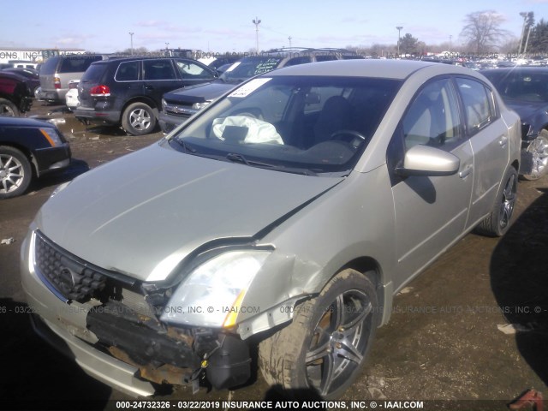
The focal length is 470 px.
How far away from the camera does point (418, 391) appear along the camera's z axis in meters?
2.69

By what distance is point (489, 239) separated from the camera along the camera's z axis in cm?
479

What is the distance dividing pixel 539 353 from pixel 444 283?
100 centimetres

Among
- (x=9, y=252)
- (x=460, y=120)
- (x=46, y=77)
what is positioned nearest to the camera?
(x=460, y=120)

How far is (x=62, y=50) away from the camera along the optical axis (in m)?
55.3

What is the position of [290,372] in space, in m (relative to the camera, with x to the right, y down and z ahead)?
(0.08, 0.79, 2.25)

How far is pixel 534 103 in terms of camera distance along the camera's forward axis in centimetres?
712

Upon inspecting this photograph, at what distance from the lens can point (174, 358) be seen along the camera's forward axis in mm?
2045

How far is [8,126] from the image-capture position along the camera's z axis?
6.11 meters

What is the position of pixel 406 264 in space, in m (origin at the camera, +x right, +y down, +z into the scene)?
(0.84, 0.37, 3.01)

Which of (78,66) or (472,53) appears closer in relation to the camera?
(78,66)

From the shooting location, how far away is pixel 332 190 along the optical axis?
2.48 meters

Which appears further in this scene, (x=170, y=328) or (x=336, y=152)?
(x=336, y=152)

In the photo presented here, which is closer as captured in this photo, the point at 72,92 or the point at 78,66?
the point at 72,92

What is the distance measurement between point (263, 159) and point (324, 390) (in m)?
1.39

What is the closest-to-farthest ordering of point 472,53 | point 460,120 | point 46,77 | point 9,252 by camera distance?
1. point 460,120
2. point 9,252
3. point 46,77
4. point 472,53

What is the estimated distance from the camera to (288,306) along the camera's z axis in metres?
2.14

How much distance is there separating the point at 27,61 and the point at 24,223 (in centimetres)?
4623

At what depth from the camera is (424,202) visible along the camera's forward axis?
3045 mm

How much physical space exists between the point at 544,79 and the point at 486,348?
607 cm

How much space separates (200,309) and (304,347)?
57cm

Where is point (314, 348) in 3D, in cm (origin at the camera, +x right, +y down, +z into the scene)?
(21, 74, 244)

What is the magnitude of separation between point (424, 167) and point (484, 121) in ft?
5.52
